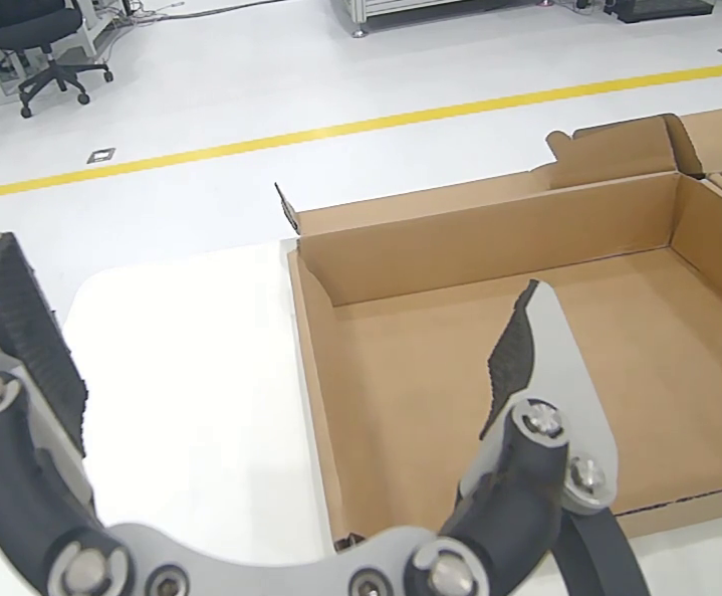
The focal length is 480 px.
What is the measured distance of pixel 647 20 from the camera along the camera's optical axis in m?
2.726

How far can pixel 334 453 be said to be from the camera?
0.250m

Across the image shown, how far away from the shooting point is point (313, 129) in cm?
214.2

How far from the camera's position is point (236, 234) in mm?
1660

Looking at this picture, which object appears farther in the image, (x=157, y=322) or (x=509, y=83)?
(x=509, y=83)

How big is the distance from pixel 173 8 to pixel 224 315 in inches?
173.34

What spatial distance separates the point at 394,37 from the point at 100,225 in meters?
2.082

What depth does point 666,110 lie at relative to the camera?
2.071 metres

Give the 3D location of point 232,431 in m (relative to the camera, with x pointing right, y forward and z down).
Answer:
(-0.092, 0.346, 0.097)

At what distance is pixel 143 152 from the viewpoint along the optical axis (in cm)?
211.2

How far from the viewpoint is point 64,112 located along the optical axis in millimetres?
2520

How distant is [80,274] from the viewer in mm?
1544

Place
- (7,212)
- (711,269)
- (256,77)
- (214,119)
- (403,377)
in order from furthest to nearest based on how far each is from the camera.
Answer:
(256,77) > (214,119) > (7,212) > (711,269) > (403,377)

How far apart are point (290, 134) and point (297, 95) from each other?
399 millimetres

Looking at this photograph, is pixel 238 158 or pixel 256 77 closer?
pixel 238 158

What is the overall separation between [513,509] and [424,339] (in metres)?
0.304

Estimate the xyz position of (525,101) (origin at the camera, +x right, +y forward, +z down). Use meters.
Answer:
(0.719, 2.179, -0.862)

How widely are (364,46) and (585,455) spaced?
10.053ft

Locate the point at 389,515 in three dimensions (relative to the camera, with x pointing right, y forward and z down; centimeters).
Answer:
(1.5, 29.2, 12.4)

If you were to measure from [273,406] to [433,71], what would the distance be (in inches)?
97.16

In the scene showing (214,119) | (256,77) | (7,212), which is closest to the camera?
(7,212)

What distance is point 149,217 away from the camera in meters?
1.748

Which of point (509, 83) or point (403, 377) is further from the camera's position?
point (509, 83)
